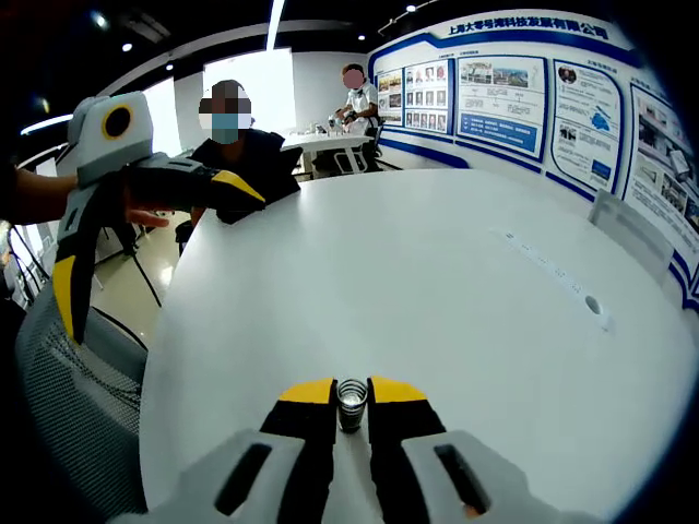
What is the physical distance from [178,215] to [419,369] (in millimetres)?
3983

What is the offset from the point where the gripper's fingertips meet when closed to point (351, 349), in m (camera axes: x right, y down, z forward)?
(-0.006, 0.011, 0.077)

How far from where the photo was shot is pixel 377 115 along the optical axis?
220.5 cm

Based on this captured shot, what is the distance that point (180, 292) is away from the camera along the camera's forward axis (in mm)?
268

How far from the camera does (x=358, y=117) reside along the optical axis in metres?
2.162

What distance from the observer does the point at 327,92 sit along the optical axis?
338.4 centimetres

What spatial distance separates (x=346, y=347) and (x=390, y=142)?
13.670 feet

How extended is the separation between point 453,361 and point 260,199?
209mm

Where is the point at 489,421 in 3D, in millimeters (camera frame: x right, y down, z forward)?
(110, 122, 132)

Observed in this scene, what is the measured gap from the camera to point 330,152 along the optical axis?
216.8cm

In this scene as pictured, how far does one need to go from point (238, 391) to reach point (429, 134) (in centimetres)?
336.7

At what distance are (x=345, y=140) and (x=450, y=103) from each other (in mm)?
1518

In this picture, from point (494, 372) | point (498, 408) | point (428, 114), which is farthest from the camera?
point (428, 114)

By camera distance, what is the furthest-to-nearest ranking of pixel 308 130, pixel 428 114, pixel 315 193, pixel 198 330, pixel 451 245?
pixel 308 130
pixel 428 114
pixel 315 193
pixel 451 245
pixel 198 330

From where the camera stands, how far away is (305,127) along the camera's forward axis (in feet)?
11.974

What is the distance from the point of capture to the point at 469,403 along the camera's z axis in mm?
149

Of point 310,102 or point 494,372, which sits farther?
point 310,102

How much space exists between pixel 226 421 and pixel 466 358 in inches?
8.62

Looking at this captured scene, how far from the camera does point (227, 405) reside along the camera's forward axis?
151mm

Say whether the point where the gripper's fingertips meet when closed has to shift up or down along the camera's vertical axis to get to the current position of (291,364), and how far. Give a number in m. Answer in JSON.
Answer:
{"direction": "down", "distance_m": 0.022}

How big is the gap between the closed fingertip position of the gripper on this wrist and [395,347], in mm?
84

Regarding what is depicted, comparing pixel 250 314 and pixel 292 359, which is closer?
pixel 292 359

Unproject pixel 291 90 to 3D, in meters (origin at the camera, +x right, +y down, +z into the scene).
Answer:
(-1.142, -3.291, 3.148)

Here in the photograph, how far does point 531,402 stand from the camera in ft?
0.441

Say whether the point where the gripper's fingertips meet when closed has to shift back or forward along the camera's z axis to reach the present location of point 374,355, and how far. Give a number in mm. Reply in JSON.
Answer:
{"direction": "forward", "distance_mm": 71}

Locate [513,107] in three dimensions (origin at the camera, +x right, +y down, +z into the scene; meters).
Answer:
(1.499, -1.524, 1.347)
